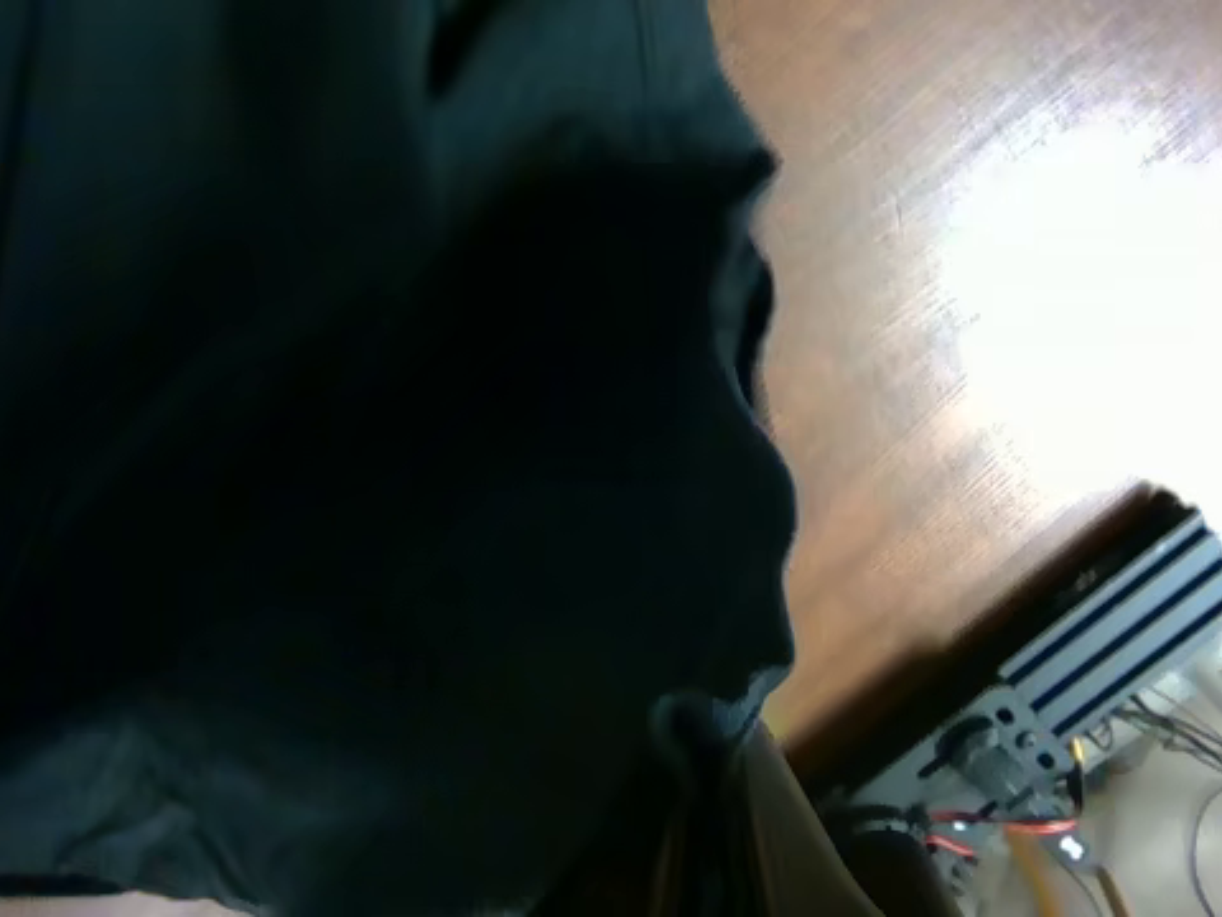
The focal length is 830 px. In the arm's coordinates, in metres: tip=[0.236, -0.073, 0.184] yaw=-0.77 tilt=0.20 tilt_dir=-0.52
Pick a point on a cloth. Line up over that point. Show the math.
Cloth: pixel (342, 487)
Going straight down, the gripper lands at: (593, 351)
Offset right in the image ≈ -0.083 m
Offset up in the image ≈ -0.043 m
Image right, in the arm's axes = (cos(yaw), sin(yaw)) = (cos(-0.77), sin(-0.77)) = (0.718, -0.696)
Image up, in the arm's axes = (-sin(yaw), cos(yaw)) = (0.696, 0.718)
Move = offset right · image right + offset up · image up = -0.083 · (0.718, -0.696) + (-0.043) · (0.696, 0.718) = (-0.090, 0.027) m
Target = tip + move = (0.236, -0.073) + (-0.090, 0.027) = (0.146, -0.046) m
Distance to move = √((-0.090)² + 0.027²) = 0.094 m
Lined up already (within 0.02 m)? 0.094 ≥ 0.02, so no
